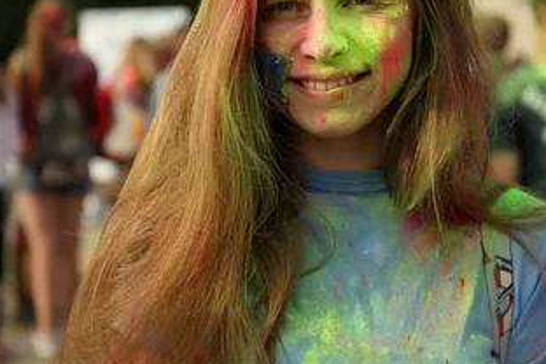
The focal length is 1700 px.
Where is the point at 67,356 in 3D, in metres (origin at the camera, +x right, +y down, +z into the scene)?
(-0.27, 0.22, 2.19)

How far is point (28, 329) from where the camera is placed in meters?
10.9

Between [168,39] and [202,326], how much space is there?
38.3 feet

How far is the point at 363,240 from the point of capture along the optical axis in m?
2.16

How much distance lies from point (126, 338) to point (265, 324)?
17 cm

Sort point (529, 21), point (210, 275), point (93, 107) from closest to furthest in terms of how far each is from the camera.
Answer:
point (210, 275)
point (93, 107)
point (529, 21)

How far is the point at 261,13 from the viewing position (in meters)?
2.17

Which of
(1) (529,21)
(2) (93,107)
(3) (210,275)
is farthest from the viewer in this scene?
(1) (529,21)

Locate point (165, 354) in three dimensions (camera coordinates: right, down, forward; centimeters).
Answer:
(-13, 21, 208)

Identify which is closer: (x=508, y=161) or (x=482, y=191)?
(x=482, y=191)

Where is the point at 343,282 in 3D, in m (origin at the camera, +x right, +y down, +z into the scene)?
(0.09, 0.13, 2.13)

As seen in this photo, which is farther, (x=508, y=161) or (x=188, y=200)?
(x=508, y=161)

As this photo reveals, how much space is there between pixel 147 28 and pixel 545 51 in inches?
621

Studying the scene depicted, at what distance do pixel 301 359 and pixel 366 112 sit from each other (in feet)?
1.09

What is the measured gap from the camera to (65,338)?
221 cm

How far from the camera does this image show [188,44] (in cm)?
221

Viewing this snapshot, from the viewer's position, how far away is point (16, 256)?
35.6 ft

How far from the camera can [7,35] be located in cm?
4832

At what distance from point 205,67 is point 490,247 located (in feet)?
1.41

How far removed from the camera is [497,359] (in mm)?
2137

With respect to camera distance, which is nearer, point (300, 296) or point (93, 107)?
point (300, 296)

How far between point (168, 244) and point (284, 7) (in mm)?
341

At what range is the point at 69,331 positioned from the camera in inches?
87.1
